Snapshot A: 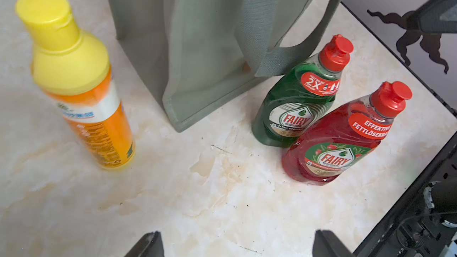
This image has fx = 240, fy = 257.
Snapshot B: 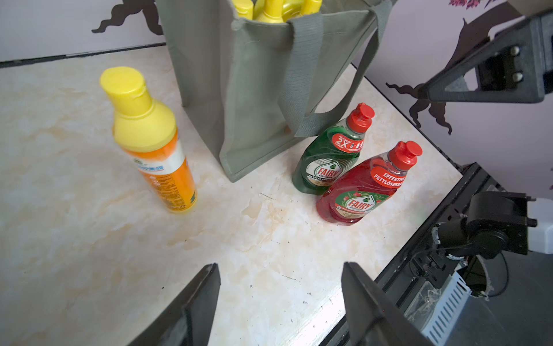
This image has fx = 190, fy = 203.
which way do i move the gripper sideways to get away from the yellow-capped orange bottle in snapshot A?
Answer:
Right.
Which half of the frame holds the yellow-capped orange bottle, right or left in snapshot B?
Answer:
Left.
